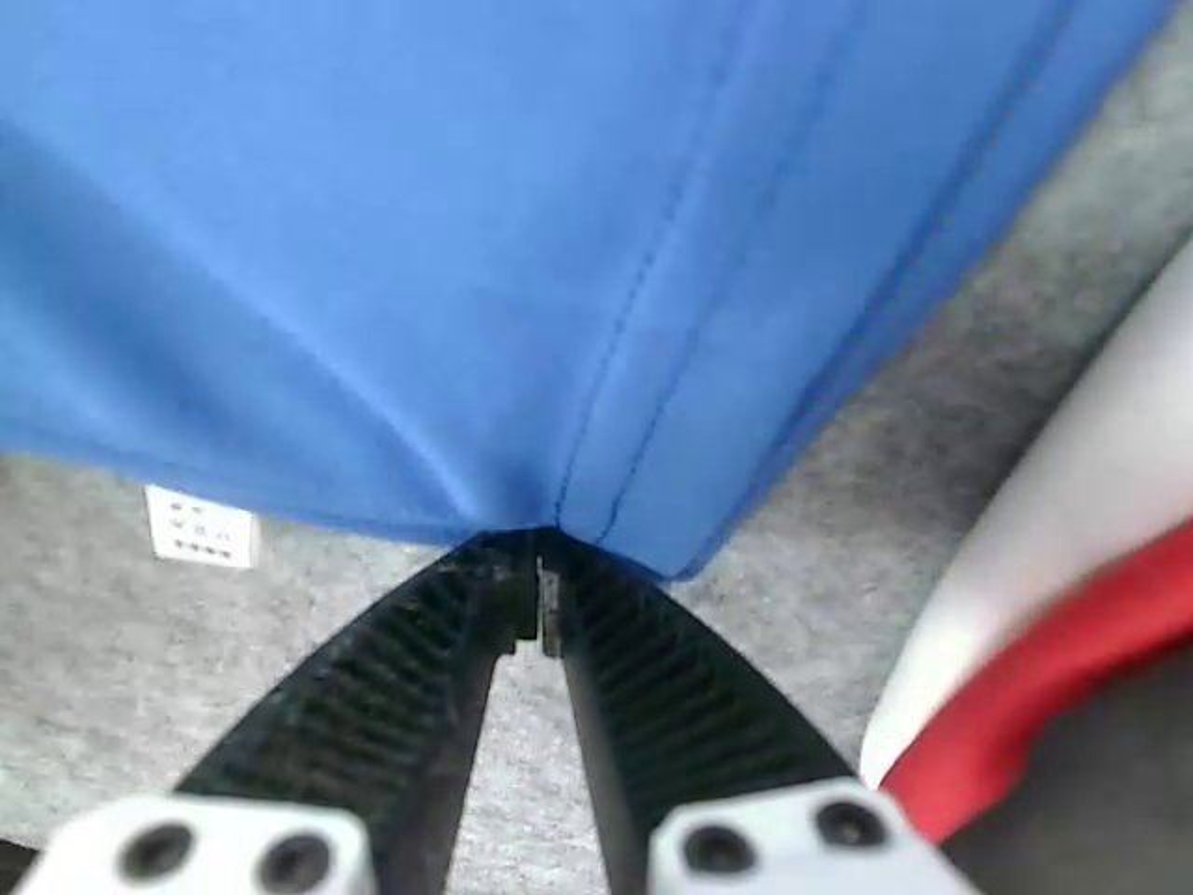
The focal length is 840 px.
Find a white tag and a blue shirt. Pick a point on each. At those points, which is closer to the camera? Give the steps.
White tag: at (202, 526), depth ≈ 14.1 cm
Blue shirt: at (468, 243), depth ≈ 10.1 cm
Depths: 10.1 < 14.1
Closer to the camera: blue shirt
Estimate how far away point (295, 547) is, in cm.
14.0
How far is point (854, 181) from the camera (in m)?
0.089
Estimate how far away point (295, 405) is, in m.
0.122
